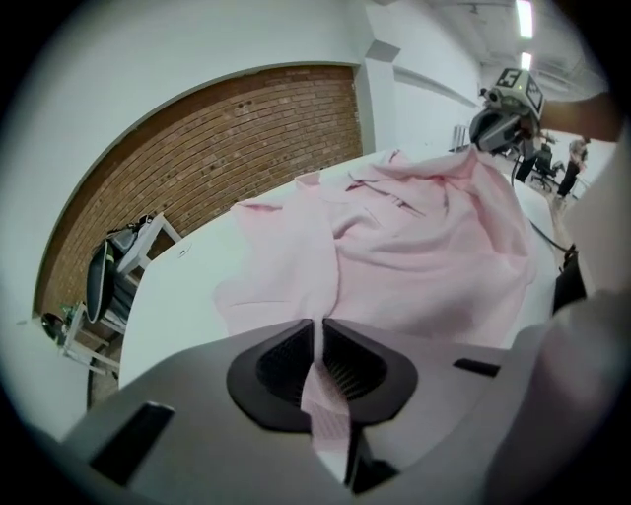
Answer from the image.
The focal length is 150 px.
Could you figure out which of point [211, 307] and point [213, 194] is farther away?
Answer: point [213, 194]
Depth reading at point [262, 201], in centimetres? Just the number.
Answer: 30.1
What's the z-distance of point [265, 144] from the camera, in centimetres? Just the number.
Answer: 105.1
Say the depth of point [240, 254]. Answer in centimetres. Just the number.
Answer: 23.9
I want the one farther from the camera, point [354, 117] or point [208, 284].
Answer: point [354, 117]
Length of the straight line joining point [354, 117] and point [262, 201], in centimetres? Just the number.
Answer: 167.1
